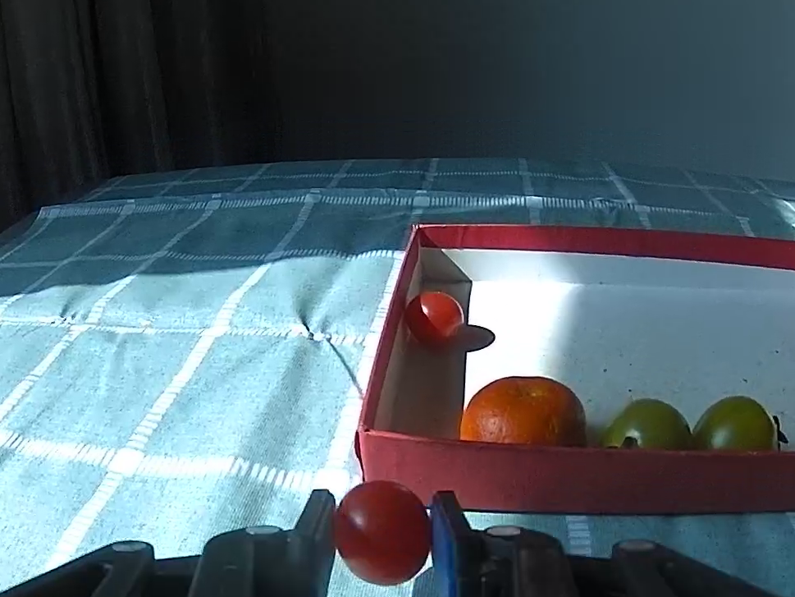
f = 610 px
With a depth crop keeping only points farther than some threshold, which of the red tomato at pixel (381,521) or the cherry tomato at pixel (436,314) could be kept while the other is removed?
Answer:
the cherry tomato
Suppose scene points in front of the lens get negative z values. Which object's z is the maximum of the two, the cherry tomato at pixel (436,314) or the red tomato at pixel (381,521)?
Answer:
the red tomato
